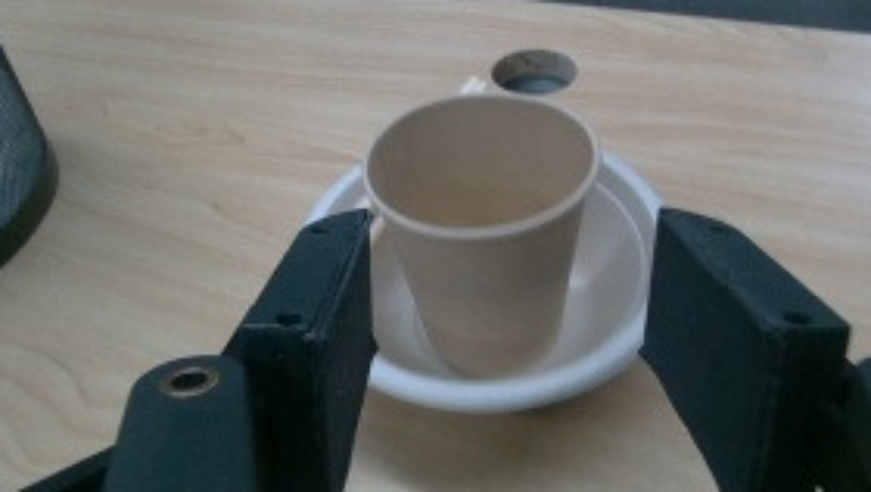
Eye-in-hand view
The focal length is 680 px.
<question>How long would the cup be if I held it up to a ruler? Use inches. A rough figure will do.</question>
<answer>Approximately 4 inches.</answer>
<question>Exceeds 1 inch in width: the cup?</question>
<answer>yep</answer>
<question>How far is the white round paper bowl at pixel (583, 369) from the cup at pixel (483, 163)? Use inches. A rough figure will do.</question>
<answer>Close to 3 inches.</answer>
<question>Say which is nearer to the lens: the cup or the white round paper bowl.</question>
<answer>The white round paper bowl, by the look of it.</answer>
